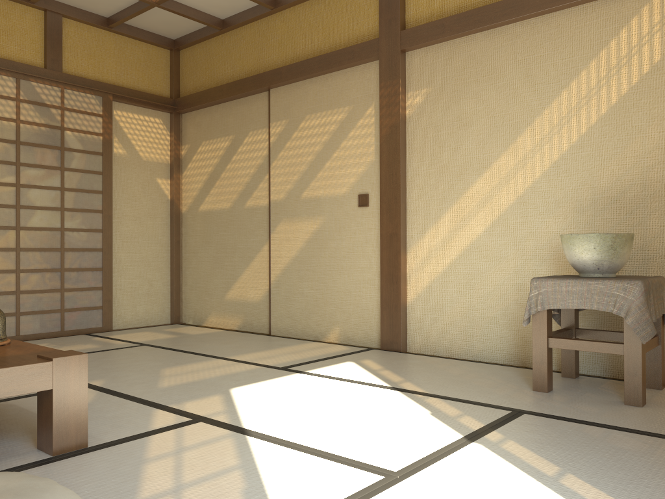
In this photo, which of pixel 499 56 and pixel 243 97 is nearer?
pixel 499 56

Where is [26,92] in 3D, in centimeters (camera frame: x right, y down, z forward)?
(-261, -134, 491)

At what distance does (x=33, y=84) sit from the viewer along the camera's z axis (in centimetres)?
496

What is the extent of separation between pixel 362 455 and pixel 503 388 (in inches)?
50.4

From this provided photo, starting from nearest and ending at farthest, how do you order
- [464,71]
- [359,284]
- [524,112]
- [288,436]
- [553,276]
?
1. [288,436]
2. [553,276]
3. [524,112]
4. [464,71]
5. [359,284]

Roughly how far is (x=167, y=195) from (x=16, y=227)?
159cm

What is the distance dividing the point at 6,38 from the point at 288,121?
2471 millimetres

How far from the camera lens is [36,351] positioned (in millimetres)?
2271

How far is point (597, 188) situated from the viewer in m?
3.42

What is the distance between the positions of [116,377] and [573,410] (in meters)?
2.48

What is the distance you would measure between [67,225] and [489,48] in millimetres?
3841

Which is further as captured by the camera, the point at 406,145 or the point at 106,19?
the point at 106,19

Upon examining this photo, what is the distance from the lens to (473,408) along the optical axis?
105 inches

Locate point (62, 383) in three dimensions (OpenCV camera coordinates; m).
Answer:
(-0.97, 0.48, 2.08)

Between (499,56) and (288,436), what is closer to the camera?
(288,436)

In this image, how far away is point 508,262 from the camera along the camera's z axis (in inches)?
149

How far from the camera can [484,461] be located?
1.99 m

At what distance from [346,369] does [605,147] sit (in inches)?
80.4

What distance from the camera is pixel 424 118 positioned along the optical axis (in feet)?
13.7

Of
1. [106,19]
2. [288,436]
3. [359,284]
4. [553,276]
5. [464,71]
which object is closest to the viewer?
[288,436]

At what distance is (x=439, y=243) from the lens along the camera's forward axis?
411cm

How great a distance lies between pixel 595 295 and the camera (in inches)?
110

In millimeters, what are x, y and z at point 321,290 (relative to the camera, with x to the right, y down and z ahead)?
(-90, 340, 4827)
